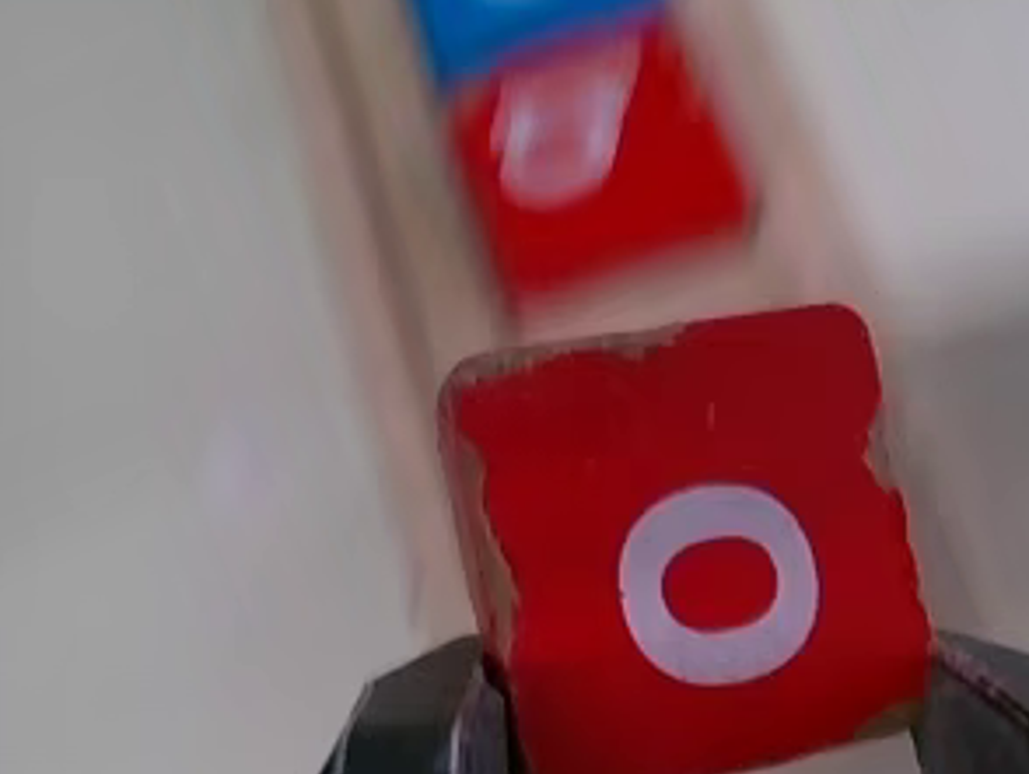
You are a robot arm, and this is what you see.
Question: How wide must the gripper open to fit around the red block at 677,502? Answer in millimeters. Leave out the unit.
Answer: 31

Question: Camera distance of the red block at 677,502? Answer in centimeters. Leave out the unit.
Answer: 9.6

